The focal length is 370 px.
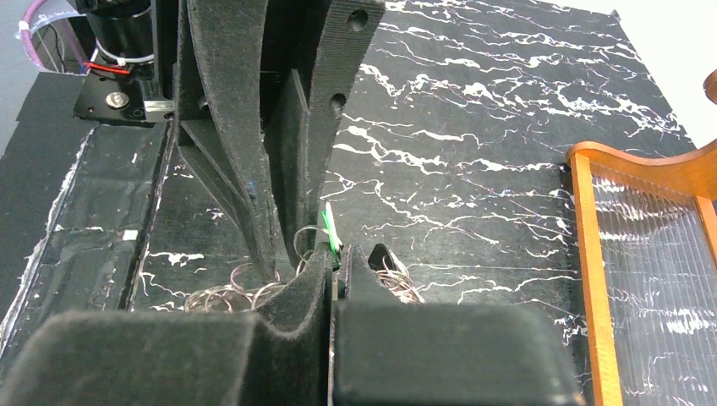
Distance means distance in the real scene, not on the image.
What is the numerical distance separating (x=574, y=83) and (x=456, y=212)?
33.8 cm

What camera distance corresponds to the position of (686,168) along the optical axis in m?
0.416

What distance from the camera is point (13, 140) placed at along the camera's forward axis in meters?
0.318

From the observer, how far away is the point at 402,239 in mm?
353

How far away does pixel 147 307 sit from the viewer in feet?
0.910

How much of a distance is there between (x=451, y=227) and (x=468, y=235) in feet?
0.065

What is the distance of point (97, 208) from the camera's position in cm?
30.7

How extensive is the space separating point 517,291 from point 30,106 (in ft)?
1.611

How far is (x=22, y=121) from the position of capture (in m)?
0.329

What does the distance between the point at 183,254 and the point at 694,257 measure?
1.798 ft

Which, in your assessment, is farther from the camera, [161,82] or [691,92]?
[691,92]

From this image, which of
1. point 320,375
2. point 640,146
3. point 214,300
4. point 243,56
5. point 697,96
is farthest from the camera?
point 697,96

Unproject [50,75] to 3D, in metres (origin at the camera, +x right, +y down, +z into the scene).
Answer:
(-0.305, -0.129, 0.358)

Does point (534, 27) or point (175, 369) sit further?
point (534, 27)

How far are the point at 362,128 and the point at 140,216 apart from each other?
0.236 metres

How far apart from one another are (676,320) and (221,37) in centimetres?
48.3

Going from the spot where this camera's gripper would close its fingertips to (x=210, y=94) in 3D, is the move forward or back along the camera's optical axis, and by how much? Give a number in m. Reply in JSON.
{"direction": "back", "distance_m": 0.031}

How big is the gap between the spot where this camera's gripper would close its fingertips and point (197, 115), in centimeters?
8.3

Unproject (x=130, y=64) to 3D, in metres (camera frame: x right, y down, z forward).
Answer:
(-0.232, -0.144, 0.368)

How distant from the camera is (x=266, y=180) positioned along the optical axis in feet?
0.470

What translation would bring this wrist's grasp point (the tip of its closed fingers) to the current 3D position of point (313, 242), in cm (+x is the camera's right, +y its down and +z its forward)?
(-1.2, -0.2, 1.1)

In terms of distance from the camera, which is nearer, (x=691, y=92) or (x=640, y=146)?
(x=640, y=146)

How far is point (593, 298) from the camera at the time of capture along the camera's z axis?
339 mm

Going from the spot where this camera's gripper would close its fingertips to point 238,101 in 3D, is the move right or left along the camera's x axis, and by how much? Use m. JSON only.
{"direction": "left", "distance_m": 0.033}

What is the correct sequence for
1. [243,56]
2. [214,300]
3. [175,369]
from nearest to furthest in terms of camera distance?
[175,369] < [243,56] < [214,300]

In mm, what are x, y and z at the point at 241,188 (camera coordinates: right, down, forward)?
(-45, -7, 140)

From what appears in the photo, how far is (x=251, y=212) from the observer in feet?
0.481
